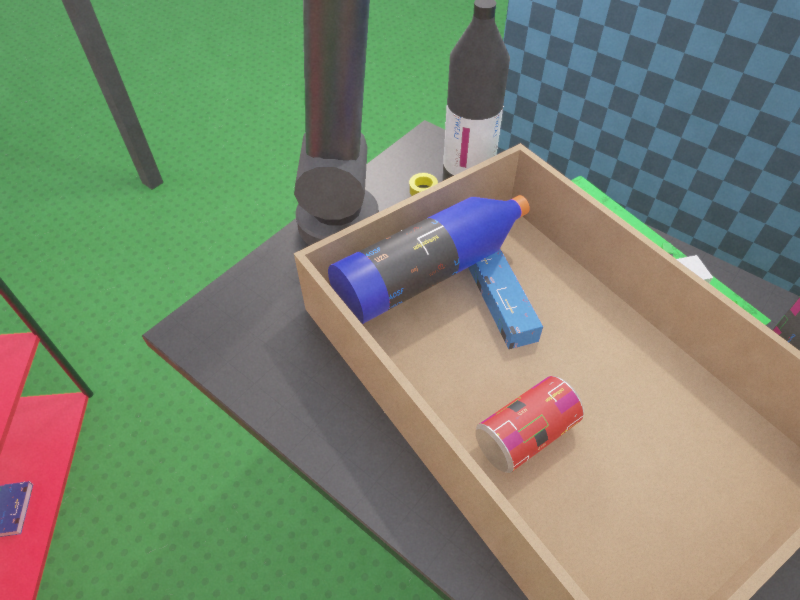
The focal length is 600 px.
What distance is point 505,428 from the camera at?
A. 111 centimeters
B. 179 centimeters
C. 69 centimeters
C
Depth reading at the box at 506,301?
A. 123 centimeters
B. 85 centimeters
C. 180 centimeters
B
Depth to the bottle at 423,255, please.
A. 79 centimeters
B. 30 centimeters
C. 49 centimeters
A
